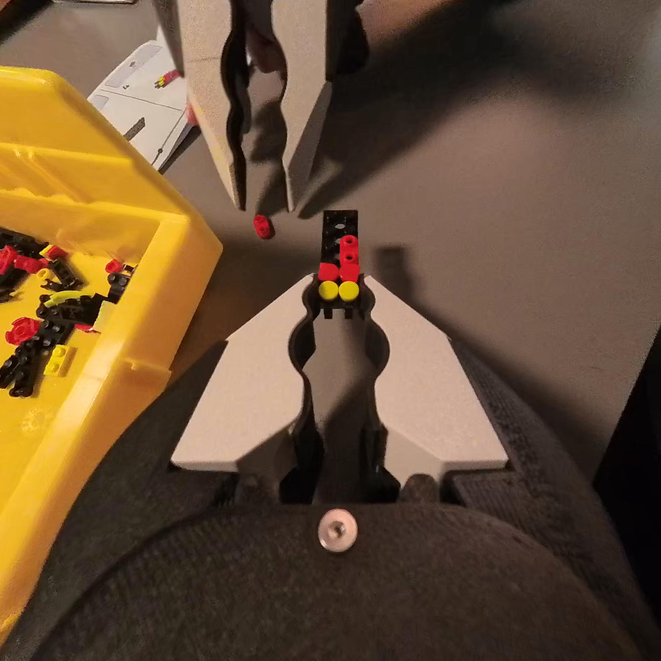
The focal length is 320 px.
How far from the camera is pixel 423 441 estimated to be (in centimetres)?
6.8

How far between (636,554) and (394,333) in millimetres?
215

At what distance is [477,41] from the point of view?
0.209 m

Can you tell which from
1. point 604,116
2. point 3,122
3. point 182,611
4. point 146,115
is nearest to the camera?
point 182,611

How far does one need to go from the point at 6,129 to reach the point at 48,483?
120 mm

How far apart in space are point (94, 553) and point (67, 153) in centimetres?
12.8

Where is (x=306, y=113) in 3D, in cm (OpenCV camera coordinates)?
(-1.1, -10.8, 15.3)

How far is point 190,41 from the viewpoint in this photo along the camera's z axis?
0.479 feet

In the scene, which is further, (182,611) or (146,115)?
(146,115)

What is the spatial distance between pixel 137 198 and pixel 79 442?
91mm

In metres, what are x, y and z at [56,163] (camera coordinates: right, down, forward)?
(-0.102, -0.063, 0.121)

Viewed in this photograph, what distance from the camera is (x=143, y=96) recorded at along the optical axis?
0.232 metres

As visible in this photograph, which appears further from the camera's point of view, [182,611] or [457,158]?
[457,158]

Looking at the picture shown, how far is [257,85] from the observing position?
23.0 cm

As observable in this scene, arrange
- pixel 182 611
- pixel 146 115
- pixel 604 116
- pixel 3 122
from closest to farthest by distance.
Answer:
1. pixel 182 611
2. pixel 3 122
3. pixel 604 116
4. pixel 146 115

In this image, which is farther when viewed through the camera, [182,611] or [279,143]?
[279,143]

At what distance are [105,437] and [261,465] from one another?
0.082 metres

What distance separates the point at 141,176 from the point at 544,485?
0.145 meters

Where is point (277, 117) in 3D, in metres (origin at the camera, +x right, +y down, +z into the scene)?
(-0.035, -0.148, 0.216)

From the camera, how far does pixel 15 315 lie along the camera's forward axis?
0.191 metres

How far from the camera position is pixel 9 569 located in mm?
100

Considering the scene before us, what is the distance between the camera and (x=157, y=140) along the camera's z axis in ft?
0.715

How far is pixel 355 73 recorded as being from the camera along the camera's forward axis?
0.216 m
